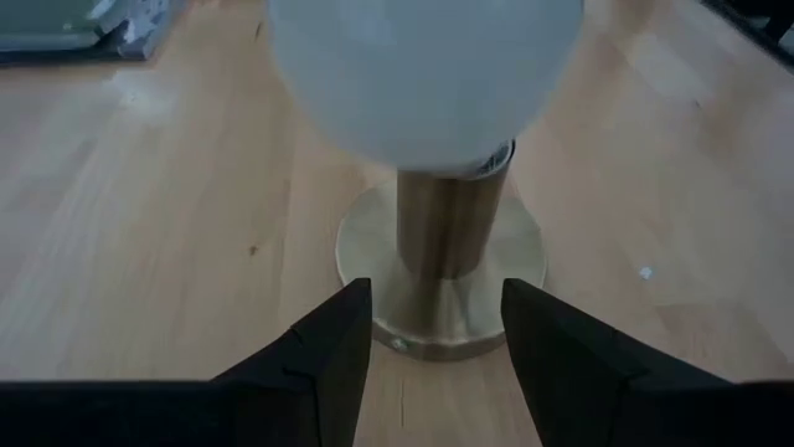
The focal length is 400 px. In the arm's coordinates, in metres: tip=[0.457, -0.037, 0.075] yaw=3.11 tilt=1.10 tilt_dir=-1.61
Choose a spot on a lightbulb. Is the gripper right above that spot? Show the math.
Lightbulb: pixel (421, 75)
Spot straight below the gripper: (425, 393)
Error right in the image: about -0.005 m
Error up in the image: about 0.013 m
Image right, in the arm's axes = (cos(yaw), sin(yaw)) = (cos(3.11), sin(3.11)) = (-1.000, 0.032)
Image up, in the arm's axes = (-sin(yaw), cos(yaw)) = (-0.032, -1.000)
Move = error right * image right + error up * image up = -0.005 * (-1.000, 0.032) + 0.013 * (-0.032, -1.000) = (0.005, -0.013) m
New position = tip + move = (0.457, -0.037) + (0.005, -0.013) = (0.462, -0.050) m
Distance to move = sqrt(0.005^2 + (-0.013)^2) = 0.014 m
Lined up (within 0.02 m)? 0.014 < 0.02, so yes
